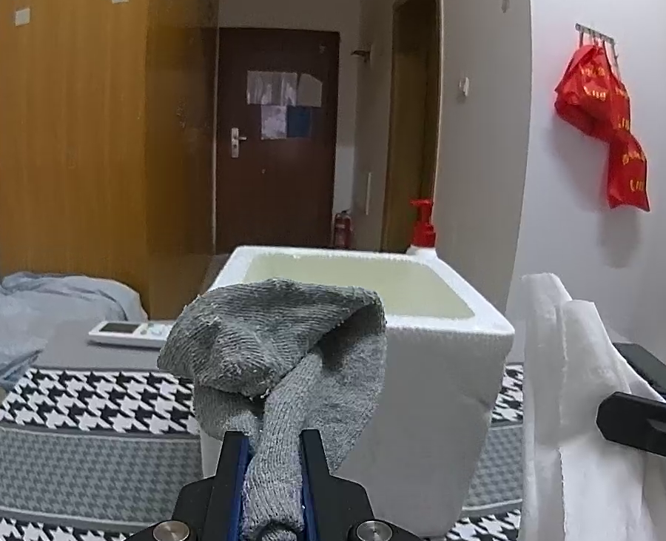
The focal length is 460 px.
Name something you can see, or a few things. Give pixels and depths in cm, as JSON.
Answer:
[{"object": "white foam box", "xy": [445, 397], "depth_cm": 24.5}, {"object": "remote", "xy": [130, 334], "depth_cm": 53.2}, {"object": "white cloth", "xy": [570, 404], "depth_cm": 15.4}, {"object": "grey knitted sock", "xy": [289, 360], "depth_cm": 13.7}]

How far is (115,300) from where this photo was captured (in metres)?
1.314

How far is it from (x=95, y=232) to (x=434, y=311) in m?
1.358

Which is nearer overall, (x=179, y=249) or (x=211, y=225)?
(x=179, y=249)

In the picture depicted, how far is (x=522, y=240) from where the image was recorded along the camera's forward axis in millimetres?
1517

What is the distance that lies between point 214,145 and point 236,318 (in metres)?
3.899

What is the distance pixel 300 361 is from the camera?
0.141 meters

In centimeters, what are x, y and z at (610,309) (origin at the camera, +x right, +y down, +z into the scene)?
(118.3, 12.5, 166.7)

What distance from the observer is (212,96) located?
11.410 feet

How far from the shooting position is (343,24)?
11.958 ft

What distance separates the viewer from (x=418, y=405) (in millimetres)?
244

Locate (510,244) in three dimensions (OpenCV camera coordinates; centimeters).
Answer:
(64.7, -10.6, 157.5)

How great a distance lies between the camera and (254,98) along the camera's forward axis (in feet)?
12.149

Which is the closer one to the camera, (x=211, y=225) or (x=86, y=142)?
(x=86, y=142)

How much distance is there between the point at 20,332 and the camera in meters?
1.032

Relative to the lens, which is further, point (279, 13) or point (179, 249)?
point (279, 13)

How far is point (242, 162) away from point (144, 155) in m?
2.551

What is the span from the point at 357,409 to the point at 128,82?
1.454 metres
